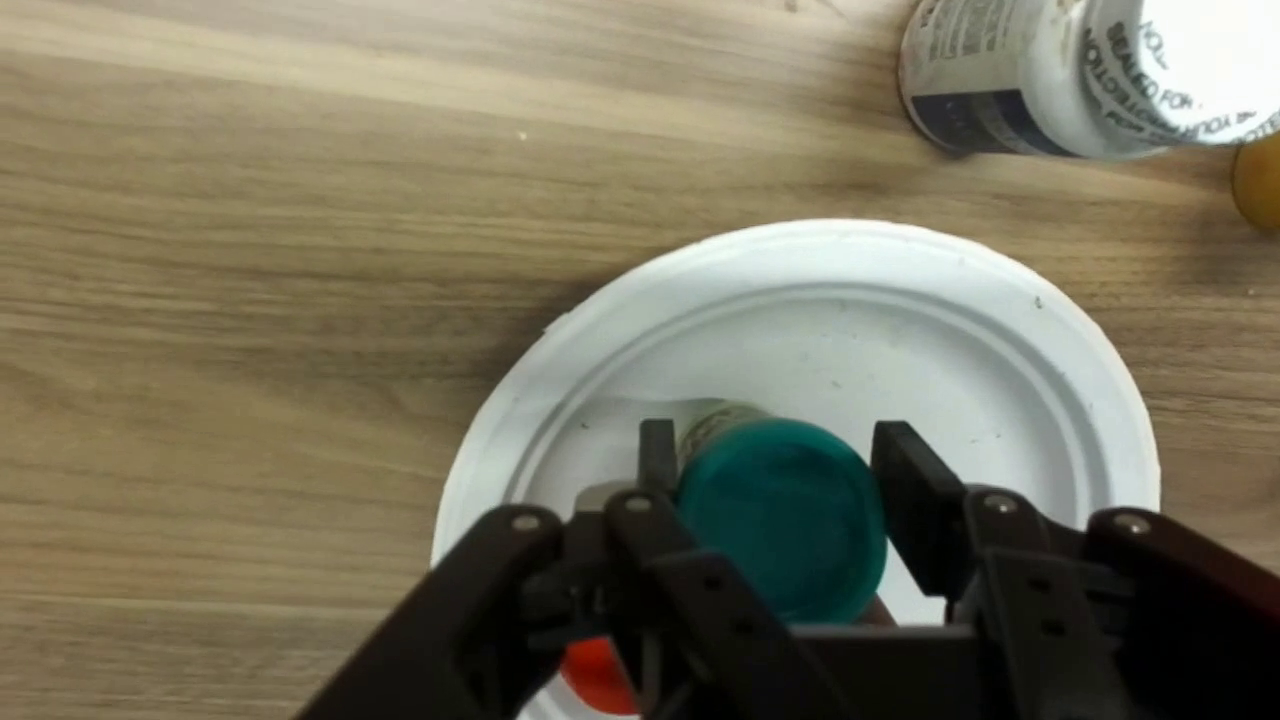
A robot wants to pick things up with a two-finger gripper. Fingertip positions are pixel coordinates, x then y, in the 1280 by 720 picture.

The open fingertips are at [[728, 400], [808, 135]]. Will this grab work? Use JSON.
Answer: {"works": false, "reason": "blocked"}

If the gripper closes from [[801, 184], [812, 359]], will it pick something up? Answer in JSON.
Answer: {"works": true}

